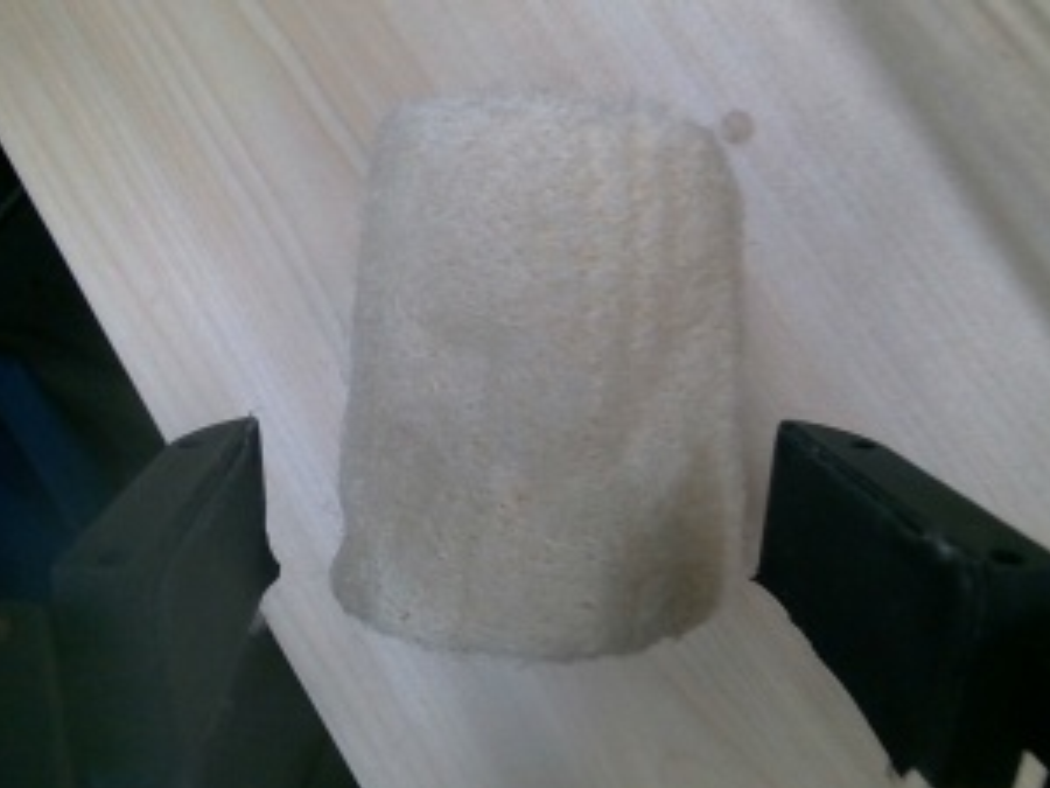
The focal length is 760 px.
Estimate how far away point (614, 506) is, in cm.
10.0
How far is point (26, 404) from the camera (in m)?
0.287
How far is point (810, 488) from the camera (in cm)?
9.0
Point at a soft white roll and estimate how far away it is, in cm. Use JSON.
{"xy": [544, 376], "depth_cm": 10.1}
